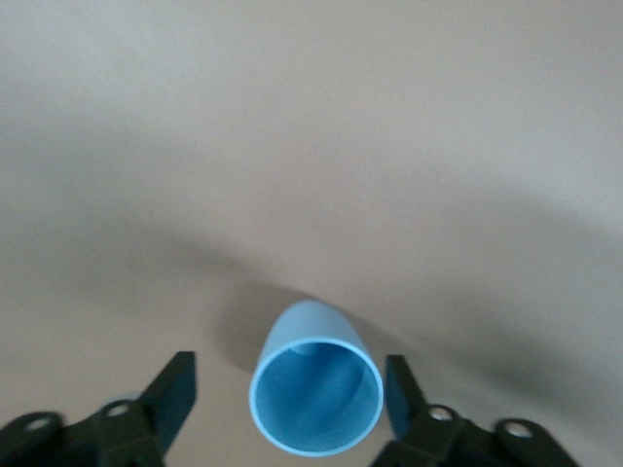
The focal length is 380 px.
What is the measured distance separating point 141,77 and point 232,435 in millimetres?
306

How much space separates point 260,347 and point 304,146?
171 mm

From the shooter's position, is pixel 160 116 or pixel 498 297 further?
pixel 498 297

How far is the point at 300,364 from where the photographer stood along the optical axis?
1.014ft

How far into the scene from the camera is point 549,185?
0.305 meters

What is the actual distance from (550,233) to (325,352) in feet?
0.696

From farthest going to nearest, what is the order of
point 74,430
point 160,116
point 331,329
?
point 160,116, point 331,329, point 74,430

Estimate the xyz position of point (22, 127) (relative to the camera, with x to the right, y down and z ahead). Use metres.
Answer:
(-0.221, -0.083, 0.283)

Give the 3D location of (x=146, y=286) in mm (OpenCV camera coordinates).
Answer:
(-137, 40, 307)

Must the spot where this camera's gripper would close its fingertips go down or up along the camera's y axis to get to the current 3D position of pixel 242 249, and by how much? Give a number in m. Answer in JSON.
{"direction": "up", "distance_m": 0.053}

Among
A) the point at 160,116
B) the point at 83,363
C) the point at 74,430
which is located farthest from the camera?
the point at 83,363

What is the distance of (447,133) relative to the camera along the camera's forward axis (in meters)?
0.295

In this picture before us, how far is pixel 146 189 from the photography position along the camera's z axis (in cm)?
29.4

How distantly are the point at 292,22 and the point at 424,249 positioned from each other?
0.665 ft

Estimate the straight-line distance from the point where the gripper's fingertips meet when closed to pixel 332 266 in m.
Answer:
0.153

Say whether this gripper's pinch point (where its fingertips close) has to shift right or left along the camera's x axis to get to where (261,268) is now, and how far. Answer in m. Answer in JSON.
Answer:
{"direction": "left", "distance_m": 0.033}

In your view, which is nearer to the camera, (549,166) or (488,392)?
(549,166)

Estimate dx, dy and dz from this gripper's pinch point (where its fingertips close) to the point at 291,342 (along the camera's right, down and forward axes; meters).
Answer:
(-0.003, -0.003, 0.047)

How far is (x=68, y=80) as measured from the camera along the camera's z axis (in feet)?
0.915

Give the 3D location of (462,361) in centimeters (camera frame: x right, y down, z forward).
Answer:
(13.0, 10.8, 32.8)

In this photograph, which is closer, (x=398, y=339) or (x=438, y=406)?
(x=438, y=406)

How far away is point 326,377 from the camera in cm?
29.7

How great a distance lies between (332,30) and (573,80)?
0.630ft

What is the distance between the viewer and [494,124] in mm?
295

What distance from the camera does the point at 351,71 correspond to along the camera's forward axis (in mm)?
285

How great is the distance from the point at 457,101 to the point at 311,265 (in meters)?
0.172

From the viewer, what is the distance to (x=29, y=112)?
282mm
